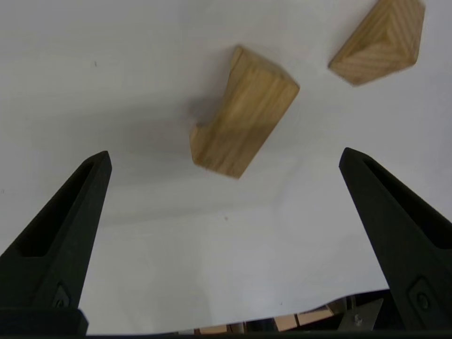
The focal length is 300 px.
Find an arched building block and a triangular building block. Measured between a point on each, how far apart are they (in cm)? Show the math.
Arched building block: pixel (241, 115), depth ≈ 14.6 cm
Triangular building block: pixel (378, 43), depth ≈ 14.3 cm
Gap in the image plane ≈ 7.3 cm
Depth gap = 14.6 - 14.3 = 0.3 cm
Total distance = sqrt(gap in the image plane^2 + depth gap^2) = sqrt(7.3^2 + 0.3^2) = 7.3 cm
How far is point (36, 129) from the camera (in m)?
0.171
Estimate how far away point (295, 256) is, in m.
0.271
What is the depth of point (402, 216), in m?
0.085
